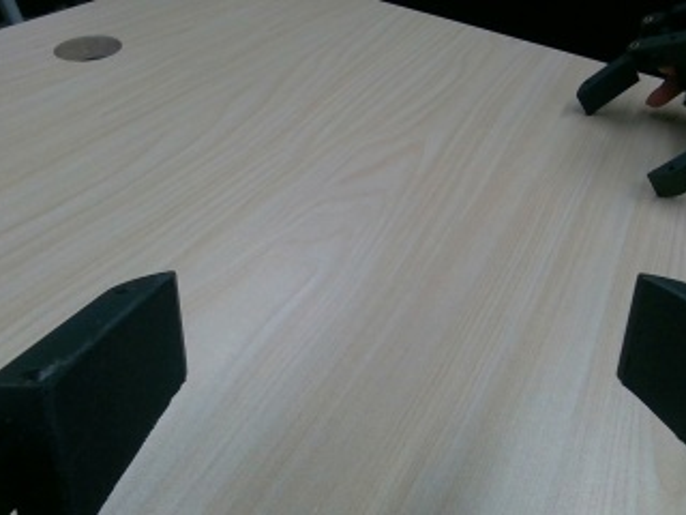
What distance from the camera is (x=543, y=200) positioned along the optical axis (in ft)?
0.866

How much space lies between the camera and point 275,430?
0.169 m

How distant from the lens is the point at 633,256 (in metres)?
0.235

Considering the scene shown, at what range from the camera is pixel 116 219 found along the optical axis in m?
0.242

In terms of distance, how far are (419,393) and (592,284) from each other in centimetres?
10.8

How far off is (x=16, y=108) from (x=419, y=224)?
0.906 feet

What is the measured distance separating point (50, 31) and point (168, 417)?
1.259ft

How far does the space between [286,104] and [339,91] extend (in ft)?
0.142

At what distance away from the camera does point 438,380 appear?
0.602 ft

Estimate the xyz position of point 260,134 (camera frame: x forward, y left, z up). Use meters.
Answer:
(0.300, 0.052, 0.079)

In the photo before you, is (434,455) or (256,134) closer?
(434,455)

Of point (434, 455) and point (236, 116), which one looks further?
point (236, 116)

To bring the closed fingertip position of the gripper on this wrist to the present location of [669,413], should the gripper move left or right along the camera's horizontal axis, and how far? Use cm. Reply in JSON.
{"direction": "right", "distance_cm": 4.4}

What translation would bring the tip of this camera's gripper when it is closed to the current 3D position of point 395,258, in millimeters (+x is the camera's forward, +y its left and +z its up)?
(115, -12, 7)

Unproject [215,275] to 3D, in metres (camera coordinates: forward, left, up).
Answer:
(0.218, 0.059, -0.008)

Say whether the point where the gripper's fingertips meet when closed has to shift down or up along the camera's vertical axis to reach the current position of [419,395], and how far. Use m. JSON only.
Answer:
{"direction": "down", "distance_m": 0.046}

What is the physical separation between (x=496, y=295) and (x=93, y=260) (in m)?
0.190

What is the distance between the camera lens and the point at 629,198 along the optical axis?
26.8 centimetres

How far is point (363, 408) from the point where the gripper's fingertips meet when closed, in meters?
0.080

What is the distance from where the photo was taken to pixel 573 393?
7.13 inches

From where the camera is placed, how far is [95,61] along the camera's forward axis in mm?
363

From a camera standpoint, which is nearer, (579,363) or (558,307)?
(579,363)

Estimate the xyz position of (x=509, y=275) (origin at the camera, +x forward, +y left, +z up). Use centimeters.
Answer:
(22.3, -8.1, -0.9)

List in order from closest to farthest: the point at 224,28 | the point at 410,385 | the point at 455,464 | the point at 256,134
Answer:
the point at 455,464 → the point at 410,385 → the point at 256,134 → the point at 224,28

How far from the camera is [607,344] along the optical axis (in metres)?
0.197

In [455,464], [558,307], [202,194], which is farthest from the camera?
[202,194]

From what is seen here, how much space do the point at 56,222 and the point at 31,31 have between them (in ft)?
0.856
